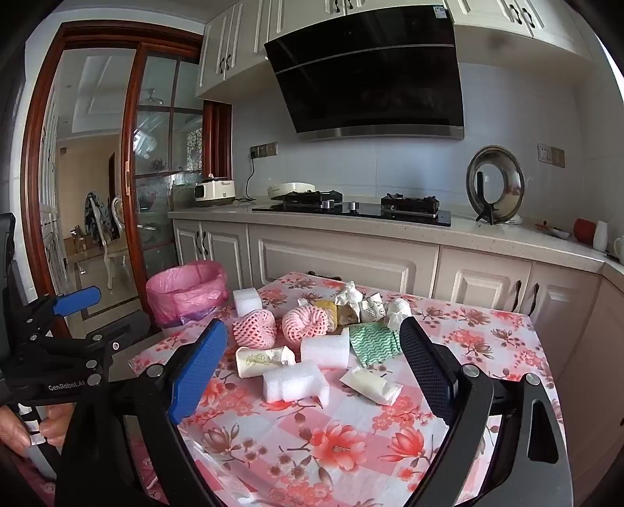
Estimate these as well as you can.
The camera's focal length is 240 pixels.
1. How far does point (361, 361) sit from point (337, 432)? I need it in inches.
Approximately 6.3 in.
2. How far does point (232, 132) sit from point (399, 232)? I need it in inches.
Approximately 65.6 in.
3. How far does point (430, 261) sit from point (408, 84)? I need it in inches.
Approximately 30.9 in.
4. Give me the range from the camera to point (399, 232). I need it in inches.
I'd say 24.9 in.
